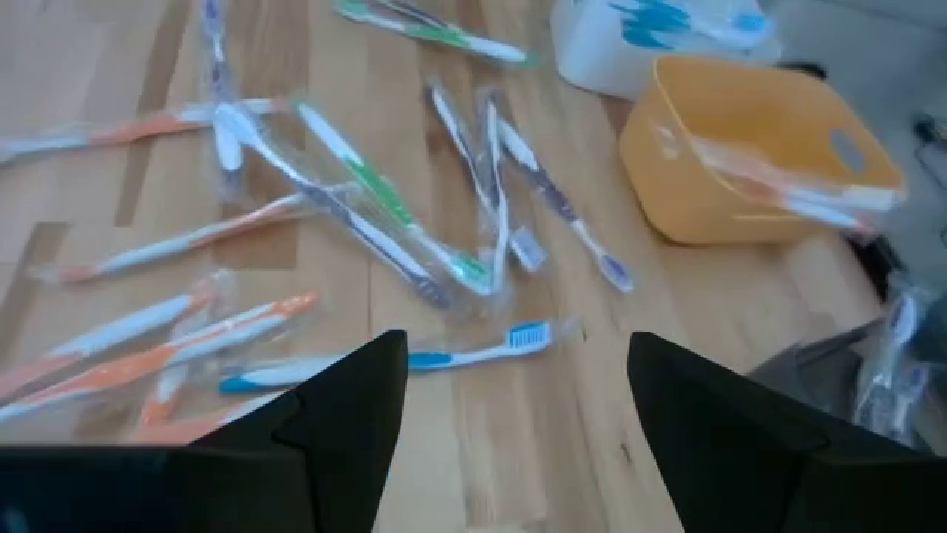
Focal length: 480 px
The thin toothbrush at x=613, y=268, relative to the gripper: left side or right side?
right
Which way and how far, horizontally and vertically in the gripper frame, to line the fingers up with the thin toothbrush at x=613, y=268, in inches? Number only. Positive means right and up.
(3.4, -2.5)
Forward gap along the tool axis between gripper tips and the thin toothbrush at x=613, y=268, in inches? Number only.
8.7
